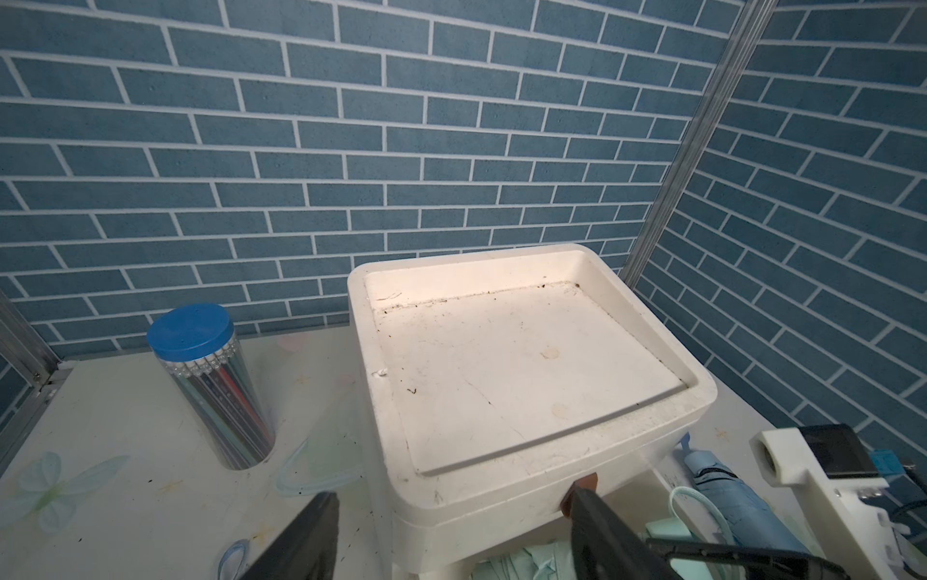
I need to move sideways to line up with the blue lid at pixel (194, 329), and the move is 25.1 cm left.
The forward distance from the fingertips along the gripper's pointing direction to the blue lid at pixel (194, 329) is 21.2 cm.
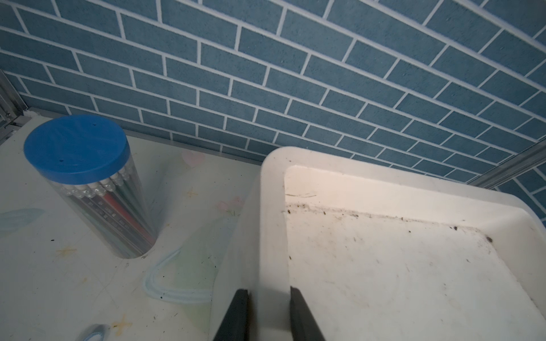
I need to move sideways to line up with the blue lid at pixel (76, 148), and the move is 16.2 cm left.
The forward distance from the fingertips along the gripper's pointing direction to the blue lid at pixel (76, 148) is 9.6 cm.
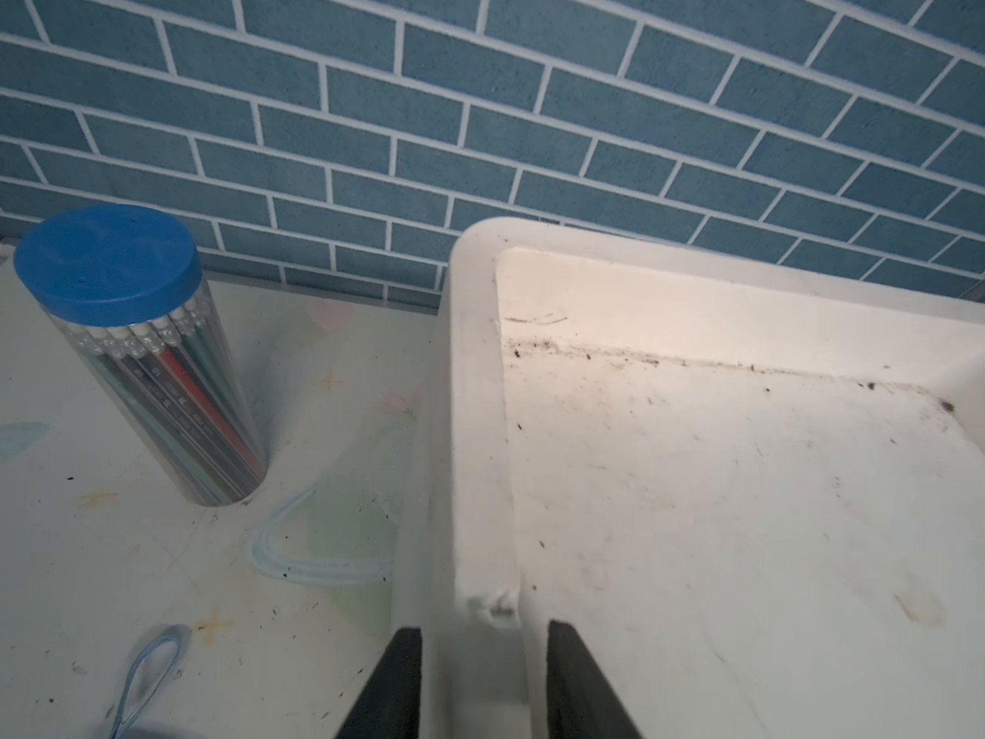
I need to move sideways to line up with the blue-lidded pencil canister at pixel (108, 265), and the move is 17.1 cm left.
The forward distance from the fingertips along the gripper's pointing direction to the blue-lidded pencil canister at pixel (108, 265) is 13.2 cm.
